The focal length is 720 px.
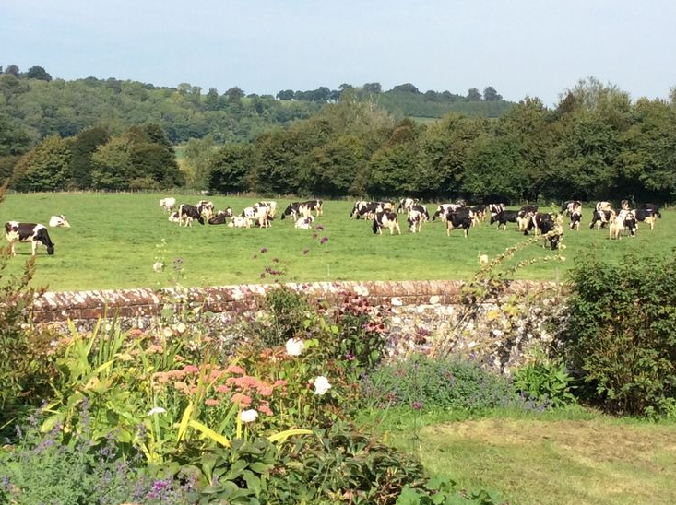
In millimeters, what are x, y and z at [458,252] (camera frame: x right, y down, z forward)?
(4709, -18, 28294)

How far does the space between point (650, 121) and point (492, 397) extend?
6406cm

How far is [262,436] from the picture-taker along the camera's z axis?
5.78 meters

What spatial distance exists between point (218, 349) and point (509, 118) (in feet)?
246

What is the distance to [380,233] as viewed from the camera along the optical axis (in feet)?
118

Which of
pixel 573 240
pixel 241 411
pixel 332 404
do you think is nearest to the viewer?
pixel 241 411

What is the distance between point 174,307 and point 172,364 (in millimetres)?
1547

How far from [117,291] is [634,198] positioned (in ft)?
207

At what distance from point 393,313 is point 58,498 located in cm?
600

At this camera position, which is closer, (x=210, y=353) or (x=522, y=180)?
(x=210, y=353)

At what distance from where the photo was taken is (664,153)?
62127 mm

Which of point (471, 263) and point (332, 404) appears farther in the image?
point (471, 263)

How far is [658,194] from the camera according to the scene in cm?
6460

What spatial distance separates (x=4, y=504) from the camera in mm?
4221

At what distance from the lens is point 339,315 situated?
342 inches

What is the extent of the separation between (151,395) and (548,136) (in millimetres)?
71208

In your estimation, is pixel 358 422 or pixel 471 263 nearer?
pixel 358 422

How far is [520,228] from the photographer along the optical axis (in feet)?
132

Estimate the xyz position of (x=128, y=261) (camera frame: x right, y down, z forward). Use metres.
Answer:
(-6.89, 0.29, 23.80)

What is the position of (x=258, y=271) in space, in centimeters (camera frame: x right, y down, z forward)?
(-235, 56, 2145)

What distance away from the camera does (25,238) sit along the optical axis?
87.3 ft

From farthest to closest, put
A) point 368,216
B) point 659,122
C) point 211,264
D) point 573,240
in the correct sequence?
point 659,122
point 368,216
point 573,240
point 211,264

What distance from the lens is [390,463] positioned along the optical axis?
5.17m
